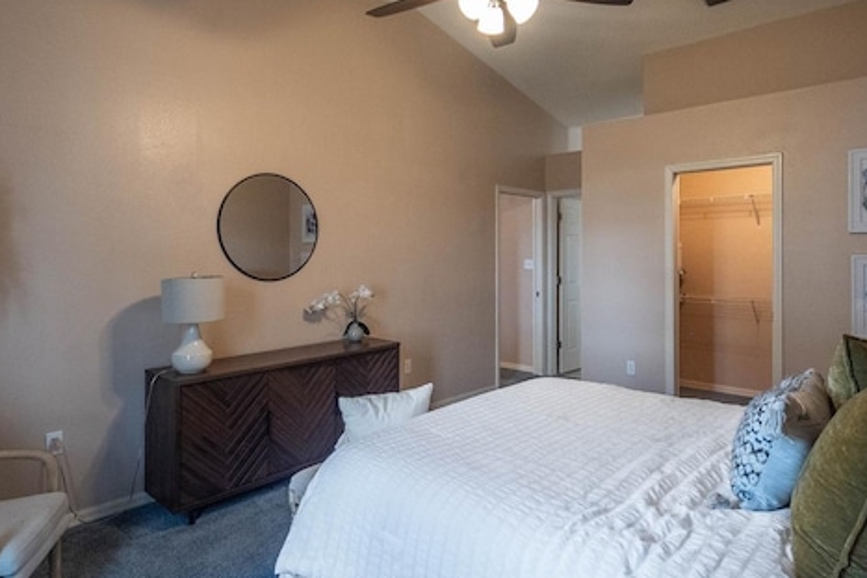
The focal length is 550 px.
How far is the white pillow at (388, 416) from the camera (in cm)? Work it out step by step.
Endpoints: (342, 422), (433, 386)
Real size ≈ 39.4 cm
Size in the image = √((433 - 342)² + (422 - 386)²) = 98 px
Distance from the camera = focal length · real size / size in the image = 550 · 39.4 / 98 = 221.1 cm
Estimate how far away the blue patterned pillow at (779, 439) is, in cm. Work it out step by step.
Endpoints: (811, 368), (743, 509)
Real size ≈ 40.5 cm
Size in the image = √((811 - 743)² + (509 - 368)²) = 157 px
Distance from the camera = focal length · real size / size in the image = 550 · 40.5 / 157 = 141.9 cm
